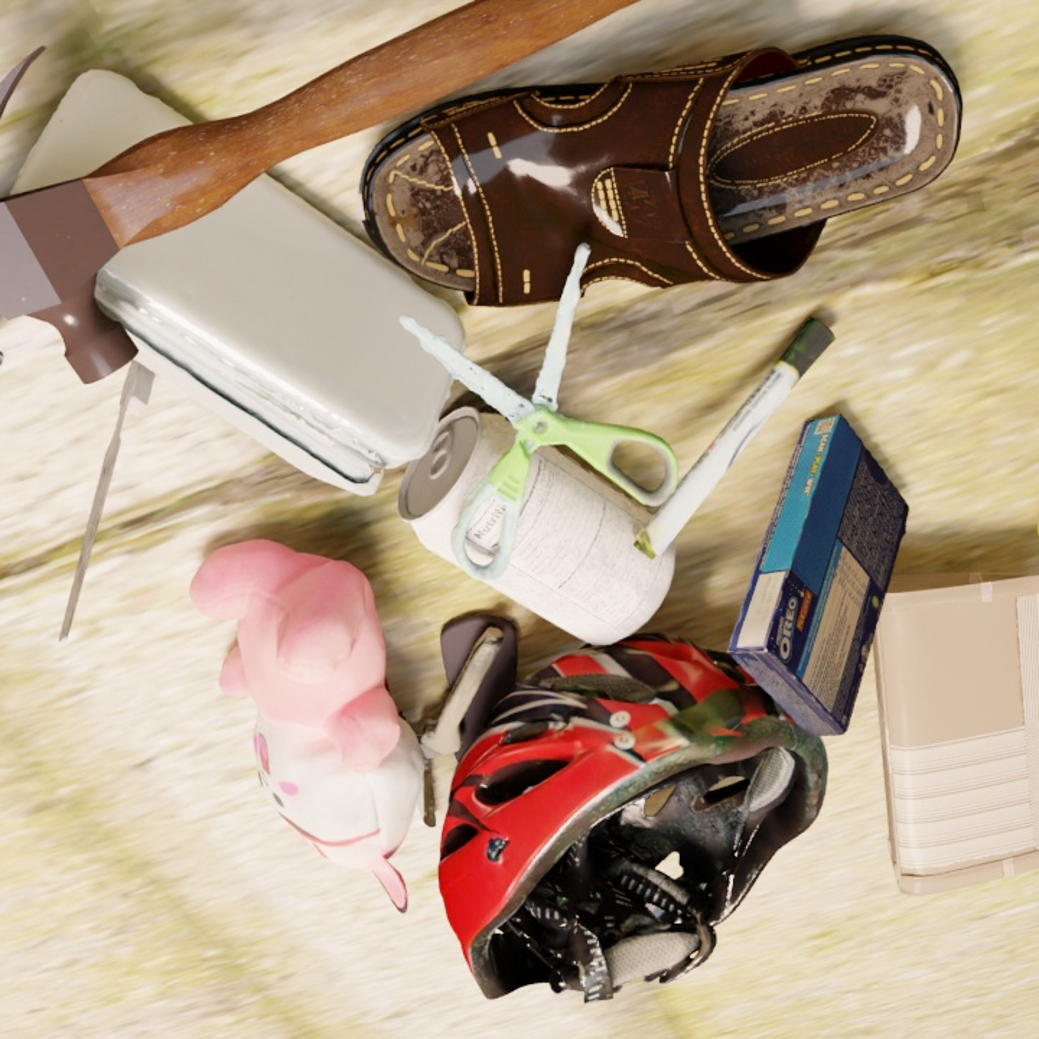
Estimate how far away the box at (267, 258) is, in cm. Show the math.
Opposite edges: (32, 151), (436, 430)
Actual size across the line of sight ≈ 22.6 cm
Size in the image = √((436 − 32)² + (430 − 151)²) = 491 px
Focal length ≈ 1320 px
Distance from the camera = focal length × actual size ÷ size in the image = 1320 × 22.6 ÷ 491 = 60.8 cm
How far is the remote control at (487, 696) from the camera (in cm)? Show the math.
Opposite edges: (449, 620), (473, 743)
Actual size across the line of sight ≈ 7.6 cm
Size in the image = √((473 − 449)² + (743 − 620)²) = 125 px
Distance from the camera = focal length × actual size ÷ size in the image = 1320 × 7.6 ÷ 125 = 80.3 cm
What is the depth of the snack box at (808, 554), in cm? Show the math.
Opposite edges: (861, 438), (782, 709)
Actual size across the line of sight ≈ 14.6 cm
Size in the image = √((861 − 782)² + (709 − 438)²) = 282 px
Distance from the camera = focal length × actual size ÷ size in the image = 1320 × 14.6 ÷ 282 = 68.3 cm
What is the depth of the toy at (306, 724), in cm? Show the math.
Opposite edges: (278, 542), (396, 908)
Actual size across the line of sight ≈ 21.5 cm
Size in the image = √((396 − 278)² + (908 − 542)²) = 385 px
Distance from the camera = focal length × actual size ÷ size in the image = 1320 × 21.5 ÷ 385 = 73.7 cm
